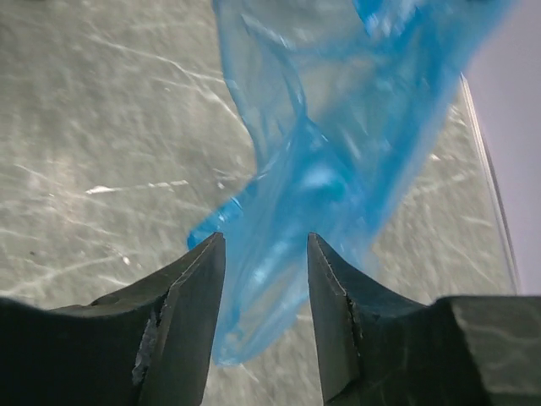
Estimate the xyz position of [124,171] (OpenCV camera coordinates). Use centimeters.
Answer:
(-18.2, -3.6, 39.7)

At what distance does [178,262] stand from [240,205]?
32.6cm

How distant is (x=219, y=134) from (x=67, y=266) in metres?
0.235

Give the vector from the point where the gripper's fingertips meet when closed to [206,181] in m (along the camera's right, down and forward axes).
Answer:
(-0.084, -0.044, 0.276)

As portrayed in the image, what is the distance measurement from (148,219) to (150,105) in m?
0.146

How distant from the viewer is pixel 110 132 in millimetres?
399

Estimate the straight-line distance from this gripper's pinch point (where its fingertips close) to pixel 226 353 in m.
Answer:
0.303

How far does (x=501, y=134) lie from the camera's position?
0.578m

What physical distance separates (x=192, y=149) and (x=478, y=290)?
495 millimetres

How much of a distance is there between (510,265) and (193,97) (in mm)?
583

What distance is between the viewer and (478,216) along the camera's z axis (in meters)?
0.559

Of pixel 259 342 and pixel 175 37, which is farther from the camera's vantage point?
pixel 175 37

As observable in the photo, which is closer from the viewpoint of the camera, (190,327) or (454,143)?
(190,327)

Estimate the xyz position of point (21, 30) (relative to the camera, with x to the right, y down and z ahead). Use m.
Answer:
(-0.301, -0.202, 0.388)

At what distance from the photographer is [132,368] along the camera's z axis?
62 millimetres

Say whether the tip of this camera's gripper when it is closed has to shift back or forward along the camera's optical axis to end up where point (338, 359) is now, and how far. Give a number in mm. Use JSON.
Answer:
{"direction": "back", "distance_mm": 71}

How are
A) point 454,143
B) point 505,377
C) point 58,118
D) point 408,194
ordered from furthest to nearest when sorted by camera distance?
point 454,143 > point 408,194 > point 58,118 > point 505,377

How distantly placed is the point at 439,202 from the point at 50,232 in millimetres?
545

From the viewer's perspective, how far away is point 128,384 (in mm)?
63

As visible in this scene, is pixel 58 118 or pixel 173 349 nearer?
pixel 173 349

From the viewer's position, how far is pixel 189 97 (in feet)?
1.433

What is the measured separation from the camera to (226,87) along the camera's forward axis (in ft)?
1.498

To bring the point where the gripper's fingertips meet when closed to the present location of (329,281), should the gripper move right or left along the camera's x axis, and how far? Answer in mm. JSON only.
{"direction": "right", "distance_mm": 20}

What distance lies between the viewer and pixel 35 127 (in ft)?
1.232

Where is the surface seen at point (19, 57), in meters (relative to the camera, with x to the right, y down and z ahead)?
(-0.300, -0.168, 0.383)

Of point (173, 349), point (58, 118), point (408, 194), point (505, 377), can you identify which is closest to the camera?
point (505, 377)

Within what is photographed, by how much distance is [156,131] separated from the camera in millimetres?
416
